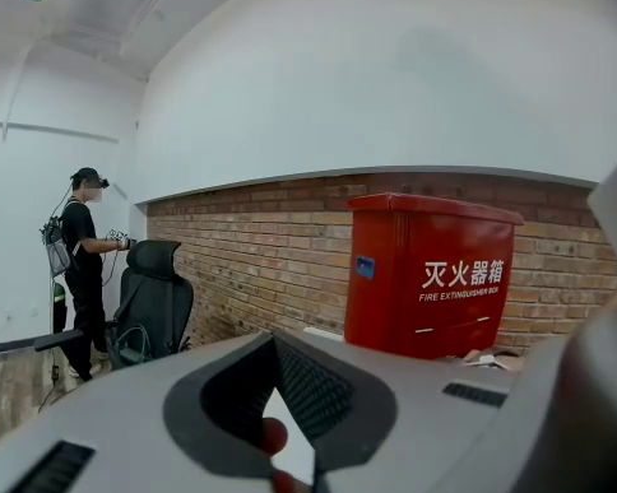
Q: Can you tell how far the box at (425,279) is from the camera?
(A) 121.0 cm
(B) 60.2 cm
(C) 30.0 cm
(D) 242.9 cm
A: (C)
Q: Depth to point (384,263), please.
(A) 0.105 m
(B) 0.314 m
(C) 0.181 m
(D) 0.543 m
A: (B)
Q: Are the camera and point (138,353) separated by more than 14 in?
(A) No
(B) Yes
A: (B)
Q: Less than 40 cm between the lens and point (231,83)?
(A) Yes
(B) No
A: (B)
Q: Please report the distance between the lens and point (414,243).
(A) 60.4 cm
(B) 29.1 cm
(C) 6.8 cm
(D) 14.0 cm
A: (B)
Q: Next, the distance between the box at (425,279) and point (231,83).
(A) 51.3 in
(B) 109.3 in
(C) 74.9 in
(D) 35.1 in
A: (A)
